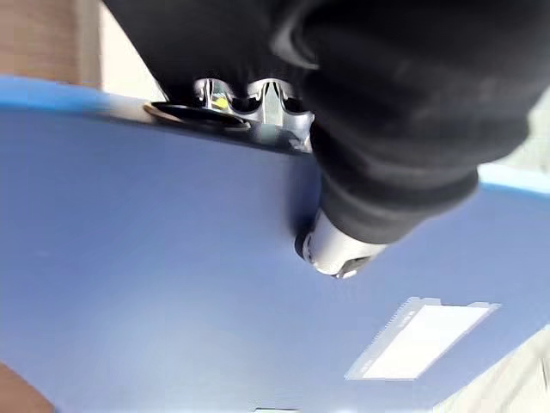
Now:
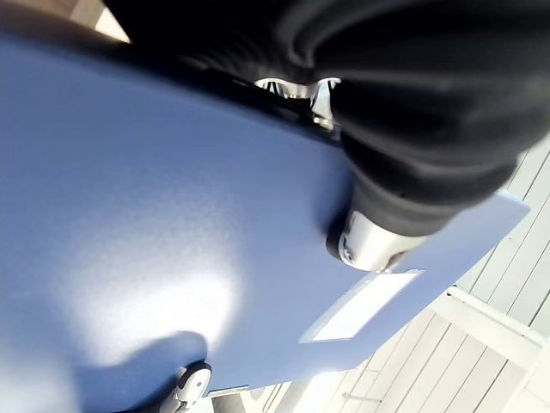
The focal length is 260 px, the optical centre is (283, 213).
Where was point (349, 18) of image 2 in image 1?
on the gripper
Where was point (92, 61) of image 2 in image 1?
moved
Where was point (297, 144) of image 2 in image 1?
moved
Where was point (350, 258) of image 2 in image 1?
on the gripper
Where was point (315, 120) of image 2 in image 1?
moved
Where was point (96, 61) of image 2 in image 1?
moved
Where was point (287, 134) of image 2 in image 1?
moved
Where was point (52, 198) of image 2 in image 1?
out of view
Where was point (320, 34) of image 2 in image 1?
on the gripper
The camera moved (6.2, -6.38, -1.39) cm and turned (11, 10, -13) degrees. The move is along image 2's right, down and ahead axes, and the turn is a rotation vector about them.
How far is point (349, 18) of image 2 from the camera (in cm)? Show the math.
Match in image 1: it moves with the camera, so can't triangulate
Estimated depth ≈ 4.5 cm
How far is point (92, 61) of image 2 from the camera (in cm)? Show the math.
Match in image 1: it moved, so can't triangulate
Estimated depth ≈ 5.3 cm
